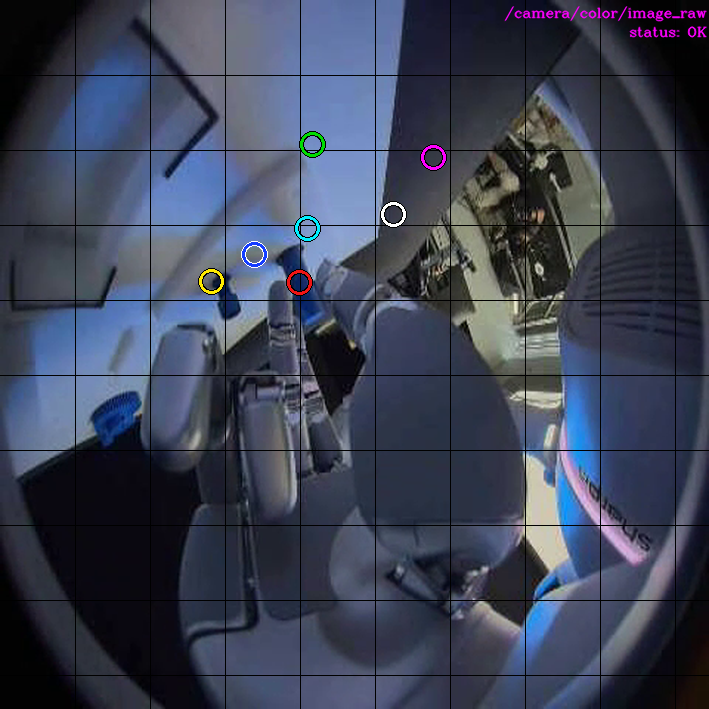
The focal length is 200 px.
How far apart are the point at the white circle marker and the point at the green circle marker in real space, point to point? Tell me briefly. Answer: They're about 0.147 m apart.
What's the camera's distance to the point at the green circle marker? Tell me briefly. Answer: The depth is 0.067 m.
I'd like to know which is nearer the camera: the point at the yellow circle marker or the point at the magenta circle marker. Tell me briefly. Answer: The point at the yellow circle marker sits closer.
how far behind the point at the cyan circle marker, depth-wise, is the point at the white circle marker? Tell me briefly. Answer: It's 0.069 m deeper.
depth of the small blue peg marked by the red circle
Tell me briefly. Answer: Depth: 0.122 m.
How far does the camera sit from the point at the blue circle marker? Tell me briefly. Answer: Close to 0.106 m.
